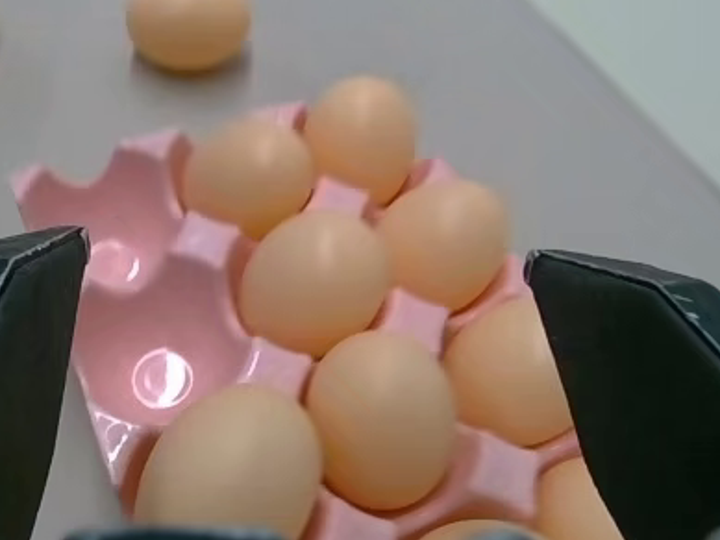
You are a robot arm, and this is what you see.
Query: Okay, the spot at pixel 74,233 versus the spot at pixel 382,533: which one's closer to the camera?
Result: the spot at pixel 74,233
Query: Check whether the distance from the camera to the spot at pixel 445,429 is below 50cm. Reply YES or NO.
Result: YES
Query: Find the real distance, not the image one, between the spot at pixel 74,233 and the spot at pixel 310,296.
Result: about 11.2cm
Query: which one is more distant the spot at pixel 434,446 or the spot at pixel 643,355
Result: the spot at pixel 434,446
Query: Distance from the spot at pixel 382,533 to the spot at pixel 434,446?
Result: about 2.5cm
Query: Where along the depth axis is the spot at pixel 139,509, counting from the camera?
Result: about 17.0cm
